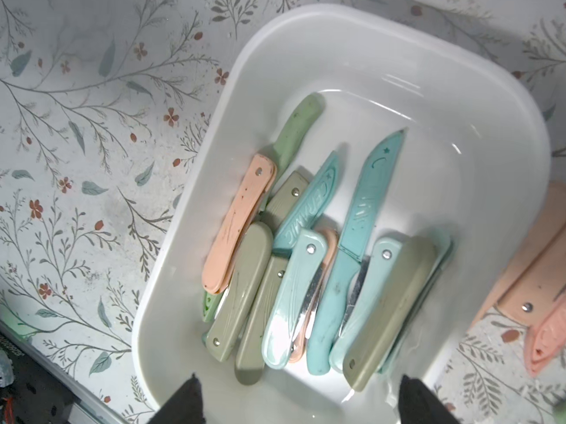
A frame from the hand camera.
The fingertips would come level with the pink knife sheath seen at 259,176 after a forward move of 135 mm.
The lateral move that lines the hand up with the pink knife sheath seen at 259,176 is 34 mm to the left.
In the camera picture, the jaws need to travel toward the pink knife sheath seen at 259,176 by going up.
